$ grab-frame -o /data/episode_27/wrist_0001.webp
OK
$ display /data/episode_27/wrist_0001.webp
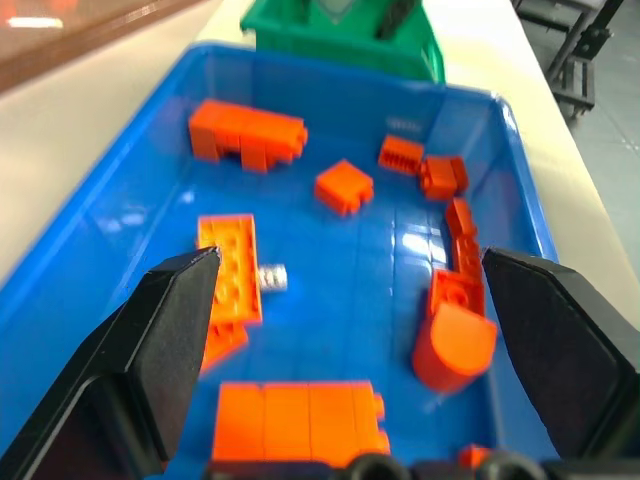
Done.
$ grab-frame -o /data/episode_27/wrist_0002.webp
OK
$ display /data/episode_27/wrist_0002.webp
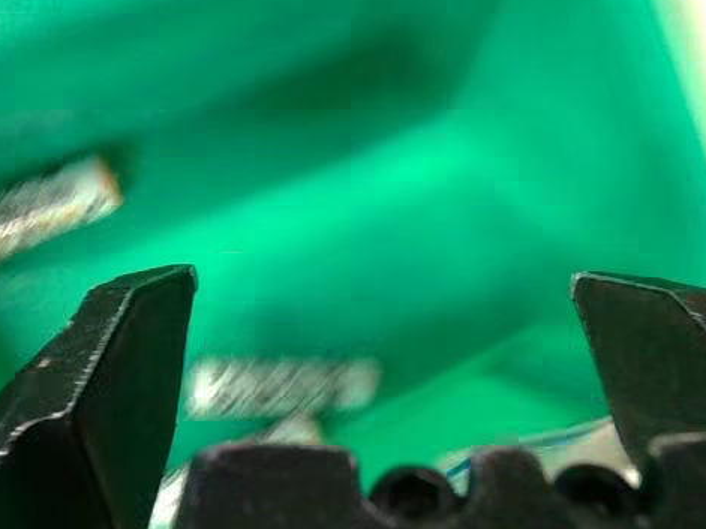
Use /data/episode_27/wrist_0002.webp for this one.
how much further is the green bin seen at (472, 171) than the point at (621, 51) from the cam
5.7 centimetres

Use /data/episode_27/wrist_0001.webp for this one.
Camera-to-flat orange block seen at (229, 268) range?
20.2 centimetres

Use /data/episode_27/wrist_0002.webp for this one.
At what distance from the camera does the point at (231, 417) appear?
14.9 centimetres

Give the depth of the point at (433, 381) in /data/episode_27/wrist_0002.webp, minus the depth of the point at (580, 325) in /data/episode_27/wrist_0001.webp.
10.1 centimetres

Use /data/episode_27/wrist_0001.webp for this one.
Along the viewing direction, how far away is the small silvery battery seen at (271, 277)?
21.3 centimetres

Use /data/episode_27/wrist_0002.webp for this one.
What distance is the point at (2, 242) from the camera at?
13.6 centimetres

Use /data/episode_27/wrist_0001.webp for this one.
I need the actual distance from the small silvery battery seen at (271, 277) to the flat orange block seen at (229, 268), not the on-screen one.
2.4 centimetres

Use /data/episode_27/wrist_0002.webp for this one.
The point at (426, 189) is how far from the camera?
16.9 centimetres

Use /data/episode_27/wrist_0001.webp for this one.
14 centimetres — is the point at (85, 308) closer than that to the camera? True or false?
False

